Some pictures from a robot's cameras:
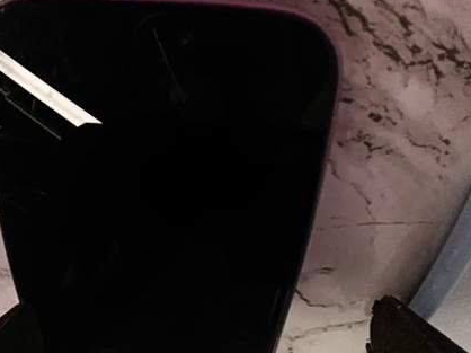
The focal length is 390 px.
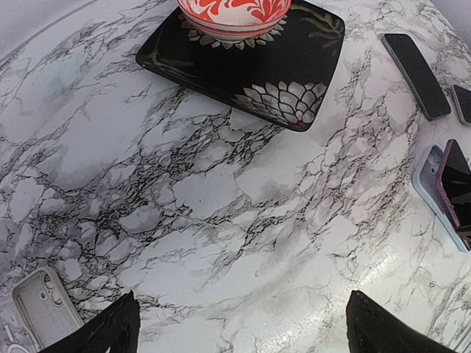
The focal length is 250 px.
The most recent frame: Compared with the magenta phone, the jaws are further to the left in the image.
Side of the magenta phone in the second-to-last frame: left.
